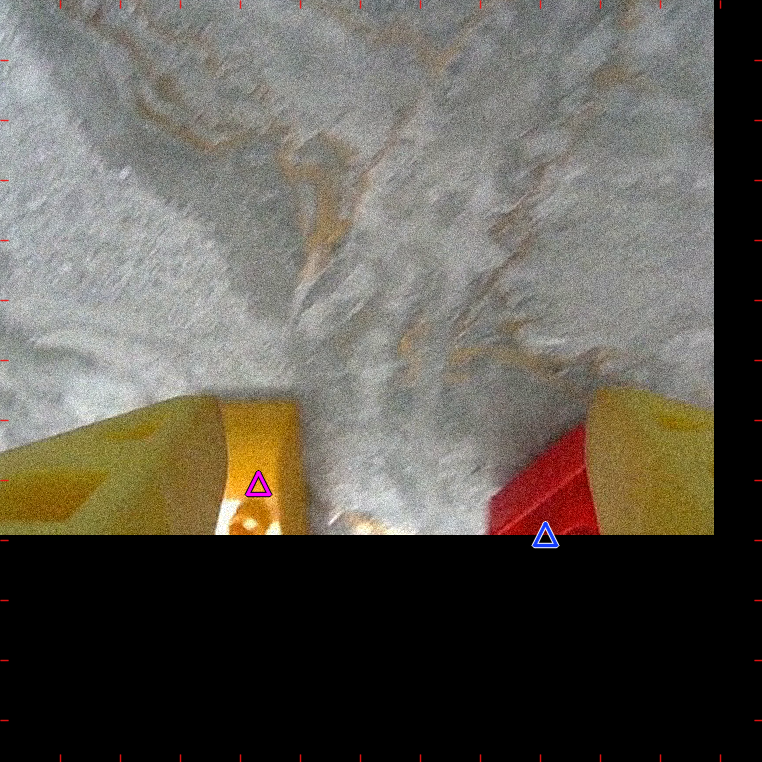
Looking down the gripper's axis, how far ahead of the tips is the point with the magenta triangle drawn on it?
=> 4.8 cm
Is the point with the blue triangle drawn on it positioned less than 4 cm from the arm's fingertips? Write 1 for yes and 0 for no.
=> 0
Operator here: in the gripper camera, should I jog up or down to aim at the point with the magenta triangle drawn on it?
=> down
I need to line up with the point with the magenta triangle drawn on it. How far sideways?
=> left by 3.5 cm
